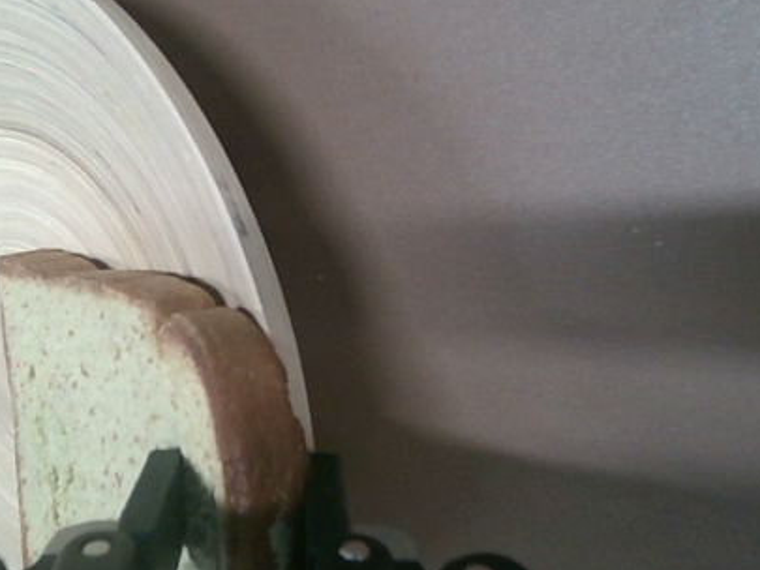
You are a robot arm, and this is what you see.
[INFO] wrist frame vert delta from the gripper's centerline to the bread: Up by 0.029 meters
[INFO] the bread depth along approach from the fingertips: 0.008 meters
